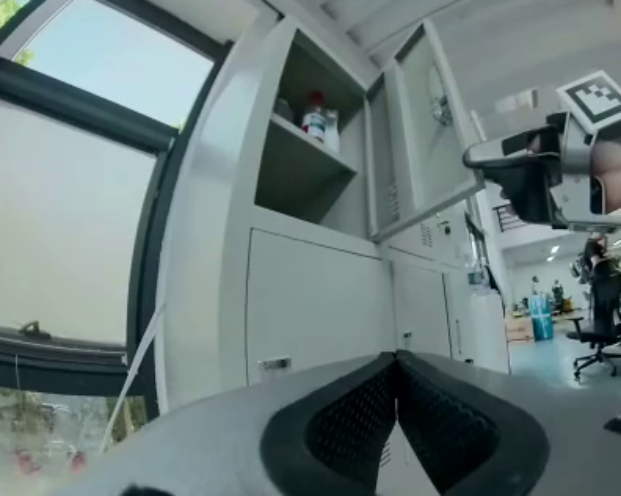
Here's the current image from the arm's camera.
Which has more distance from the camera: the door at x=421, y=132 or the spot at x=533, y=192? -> The door at x=421, y=132.
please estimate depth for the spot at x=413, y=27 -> 104.9 cm.
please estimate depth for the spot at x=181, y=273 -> 43.3 cm.
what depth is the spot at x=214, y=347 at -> 23.9 cm.
